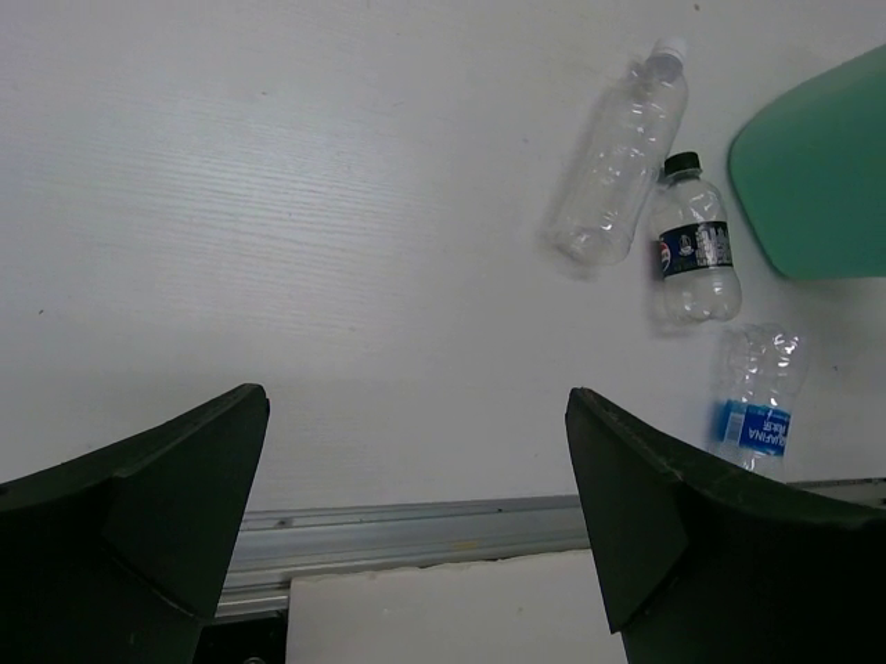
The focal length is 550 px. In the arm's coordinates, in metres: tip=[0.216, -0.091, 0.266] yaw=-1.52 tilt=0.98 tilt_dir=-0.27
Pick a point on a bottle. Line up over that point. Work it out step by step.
Bottle: at (613, 179)
Where the gripper would land: (274, 367)
Offset right in the picture ≈ 0.253 m
Offset up in the picture ≈ 0.149 m
Picture right, in the arm's axes = (cos(yaw), sin(yaw)) = (cos(-1.52), sin(-1.52)) = (0.051, -0.999)
Picture up, in the arm's axes = (-sin(yaw), cos(yaw)) = (0.999, 0.051)
Move = offset right · picture right + offset up · picture up = 0.253 · (0.051, -0.999) + 0.149 · (0.999, 0.051) = (0.162, -0.245) m
Target = tip + move = (0.216, -0.091) + (0.162, -0.245) = (0.378, -0.336) m
Distance to move = √(0.162² + (-0.245)²) = 0.294 m
Lined up already (within 0.02 m)? 0.294 ≥ 0.02, so no
